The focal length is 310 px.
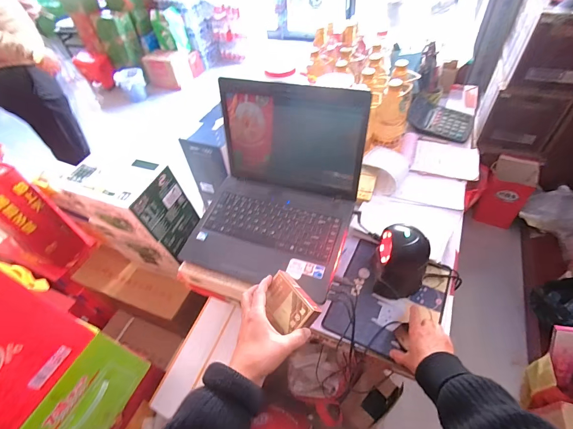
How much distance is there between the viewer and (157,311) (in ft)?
3.303

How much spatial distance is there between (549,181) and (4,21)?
2764 mm

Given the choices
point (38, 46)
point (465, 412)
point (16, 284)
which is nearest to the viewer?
point (465, 412)

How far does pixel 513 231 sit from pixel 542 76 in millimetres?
779

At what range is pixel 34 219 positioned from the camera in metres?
1.070

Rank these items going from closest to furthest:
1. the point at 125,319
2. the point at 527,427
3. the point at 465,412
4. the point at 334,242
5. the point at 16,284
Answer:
the point at 527,427
the point at 465,412
the point at 16,284
the point at 334,242
the point at 125,319

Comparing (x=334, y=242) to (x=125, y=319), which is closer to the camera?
(x=334, y=242)

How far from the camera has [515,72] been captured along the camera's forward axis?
142.3 centimetres

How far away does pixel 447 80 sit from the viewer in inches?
46.18

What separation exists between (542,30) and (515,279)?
1.182m

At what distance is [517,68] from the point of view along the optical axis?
1.412 meters

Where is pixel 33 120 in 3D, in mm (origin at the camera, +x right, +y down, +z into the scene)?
(-1436, -534, 1738)

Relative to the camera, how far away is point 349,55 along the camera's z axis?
984mm

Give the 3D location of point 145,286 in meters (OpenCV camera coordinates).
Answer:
(-0.515, 0.262, 1.119)

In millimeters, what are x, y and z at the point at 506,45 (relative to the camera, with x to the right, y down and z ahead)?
(1288, -993, 1798)

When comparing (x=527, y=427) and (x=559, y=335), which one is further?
(x=559, y=335)

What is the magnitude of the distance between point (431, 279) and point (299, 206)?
333 mm

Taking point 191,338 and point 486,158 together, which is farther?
point 486,158

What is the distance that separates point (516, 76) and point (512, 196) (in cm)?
58.2

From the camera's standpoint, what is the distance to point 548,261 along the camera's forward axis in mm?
1452

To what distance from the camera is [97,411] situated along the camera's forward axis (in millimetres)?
669

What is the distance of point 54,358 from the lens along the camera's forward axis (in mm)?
537

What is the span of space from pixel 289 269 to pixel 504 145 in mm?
1616
